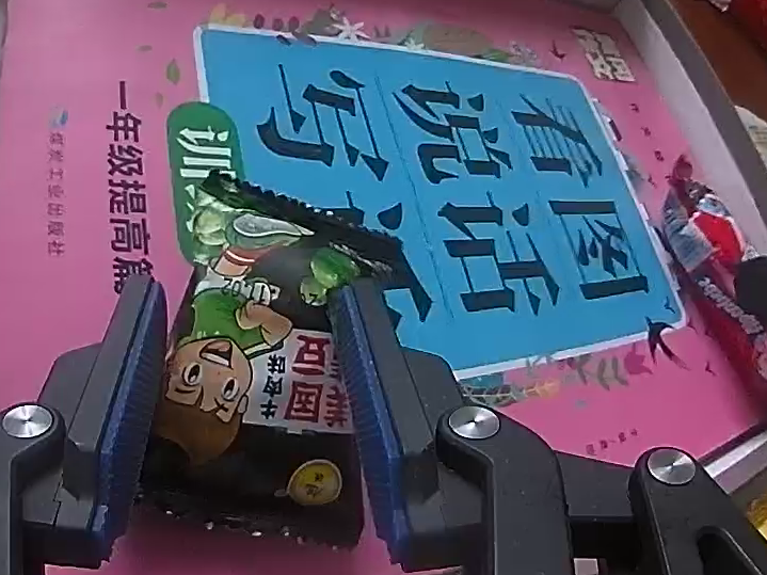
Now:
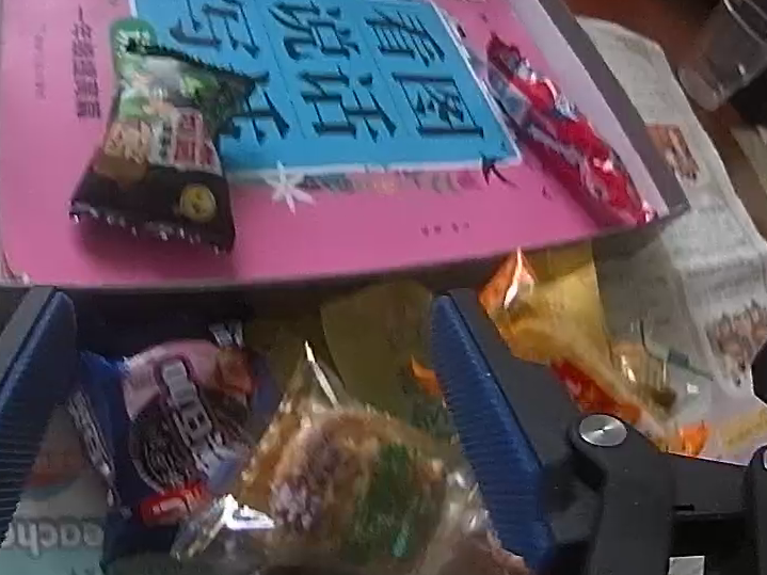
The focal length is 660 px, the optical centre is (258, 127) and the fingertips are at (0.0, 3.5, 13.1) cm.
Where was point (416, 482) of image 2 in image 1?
out of view
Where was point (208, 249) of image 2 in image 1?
[323, 550]
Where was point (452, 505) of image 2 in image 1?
out of view
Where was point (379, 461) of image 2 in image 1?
out of view
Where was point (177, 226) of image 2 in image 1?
[279, 520]
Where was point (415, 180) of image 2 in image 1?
[581, 372]
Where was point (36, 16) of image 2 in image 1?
[55, 95]
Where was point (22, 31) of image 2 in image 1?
[32, 122]
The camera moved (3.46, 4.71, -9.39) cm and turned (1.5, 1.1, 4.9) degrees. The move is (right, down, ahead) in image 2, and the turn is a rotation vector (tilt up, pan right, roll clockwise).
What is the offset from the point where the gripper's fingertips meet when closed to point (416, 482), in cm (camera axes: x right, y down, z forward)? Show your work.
Match in image 1: out of view, so can't triangulate
Depth ≈ 14.7 cm
Right of the camera ≈ 4.0 cm
Down from the camera ≈ 9.0 cm
From the fingertips = (right, down, depth) - fingertips = (4.0, 9.0, 14.7) - (0.0, 3.5, 13.1) = (4.0, 5.5, 1.6) cm
Would closing now pinch that exact spot? no
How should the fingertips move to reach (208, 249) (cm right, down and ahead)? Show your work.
Match in image 1: (323, 550)
Lens distortion: too large to triangulate
Depth ≈ 21.4 cm
Right of the camera = (x - centre x) × depth / focal length = (208 - 258) × 21.4 / 660 = -1.6 cm
Down from the camera = (y - centre y) × depth / focal length = (249 - 127) × 21.4 / 660 = 4.0 cm
From the fingertips = (right, down, depth) - fingertips = (-1.6, 4.0, 21.4) - (0.0, 3.5, 13.1) = (-1.6, 0.5, 8.3) cm
Would closing now pinch that exact spot? no
